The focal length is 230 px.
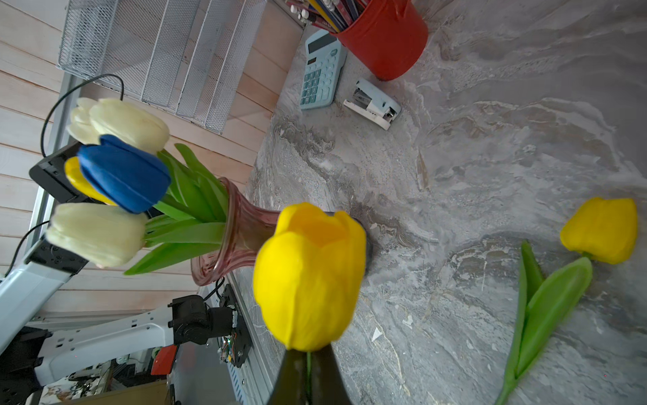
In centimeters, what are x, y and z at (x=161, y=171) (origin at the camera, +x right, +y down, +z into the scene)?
(-9.0, -1.6, 13.7)

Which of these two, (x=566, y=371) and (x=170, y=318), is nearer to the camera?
(x=566, y=371)

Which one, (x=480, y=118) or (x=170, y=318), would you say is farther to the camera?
(x=170, y=318)

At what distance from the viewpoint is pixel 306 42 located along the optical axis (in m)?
0.55

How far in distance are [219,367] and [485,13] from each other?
835mm

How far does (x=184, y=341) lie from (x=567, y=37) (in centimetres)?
70.7

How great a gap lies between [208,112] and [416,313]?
0.58m

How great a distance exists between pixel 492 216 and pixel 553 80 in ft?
0.43

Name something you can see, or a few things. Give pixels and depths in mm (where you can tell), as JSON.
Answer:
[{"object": "held yellow tulip", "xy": [307, 280]}, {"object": "blue tulip", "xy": [122, 171], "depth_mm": 123}, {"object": "calculator", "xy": [322, 70], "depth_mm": 494}]

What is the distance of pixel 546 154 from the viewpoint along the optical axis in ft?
0.68

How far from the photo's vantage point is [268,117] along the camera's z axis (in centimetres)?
76.8

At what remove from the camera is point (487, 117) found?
0.823ft

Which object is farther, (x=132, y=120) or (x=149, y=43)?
(x=149, y=43)

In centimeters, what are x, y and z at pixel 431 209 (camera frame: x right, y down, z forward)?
(14.8, 1.1, 27.6)

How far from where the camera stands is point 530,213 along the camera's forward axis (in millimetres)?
209

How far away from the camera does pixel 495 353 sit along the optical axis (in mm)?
207

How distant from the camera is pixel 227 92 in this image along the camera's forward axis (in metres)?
0.58

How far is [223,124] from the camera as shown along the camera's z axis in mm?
591
